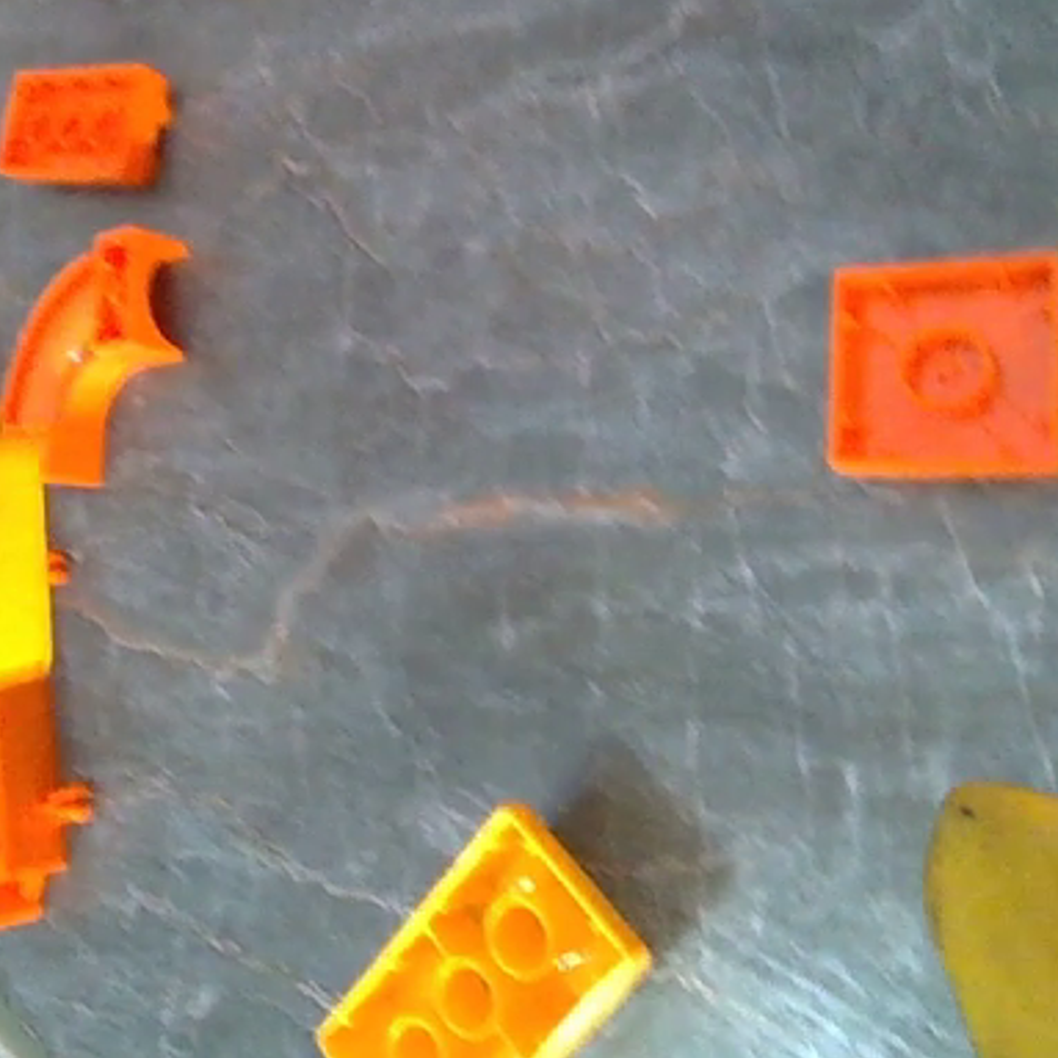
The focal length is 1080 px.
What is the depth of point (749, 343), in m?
0.193
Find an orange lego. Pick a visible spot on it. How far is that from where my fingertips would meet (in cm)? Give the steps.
Where the fingertips would meet: pixel (385, 836), depth ≈ 9.3 cm
Orange lego: pixel (951, 349), depth ≈ 16.3 cm
Forward = object depth - fingertip depth = 16.3 - 9.3 = 7.0 cm
Right of the fingertips ≈ 8.6 cm
Down from the fingertips ≈ -4.7 cm
Distance = √(forward² + right² + down²) = √(7.0² + 8.6² + (-4.7)²) = 12.0 cm
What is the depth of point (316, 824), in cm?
23.9
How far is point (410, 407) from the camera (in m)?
0.238
